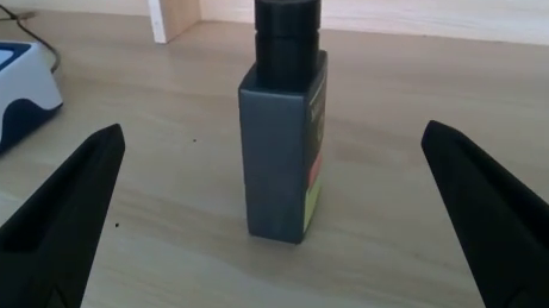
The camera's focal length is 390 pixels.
Question: Checking: how far is point (x=182, y=294) from my camera right now?
A) 21.0cm B) 36.7cm
Answer: A

Question: From the camera, how far is the black cap seen at (x=287, y=35)?
A) 12.1cm B) 17.7cm
Answer: B

Question: Of point (x=199, y=70) and point (x=193, y=6), is the latter farther from the camera?
A) Yes B) No
Answer: A

Question: How do point (x=11, y=284) and point (x=515, y=33) compare, which is closer to the camera?
A) point (x=11, y=284) B) point (x=515, y=33)
Answer: A

Question: How far off is point (x=261, y=20) from whoever took this picture?
A) 17.9cm B) 30.5cm
Answer: A

Question: Point (x=310, y=303) — depth?
A) 20.6cm B) 41.7cm C) 29.3cm D) 59.3cm
Answer: A

